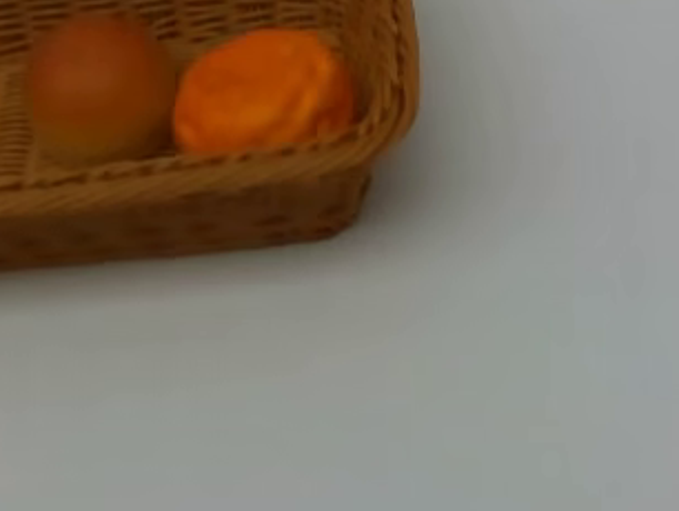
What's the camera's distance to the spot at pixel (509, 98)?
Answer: Roughly 59.7 cm.
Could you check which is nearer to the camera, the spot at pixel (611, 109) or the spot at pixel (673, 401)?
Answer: The spot at pixel (673, 401) is closer to the camera.
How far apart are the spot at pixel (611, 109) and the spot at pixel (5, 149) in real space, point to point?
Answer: Looks like 26.8 cm.
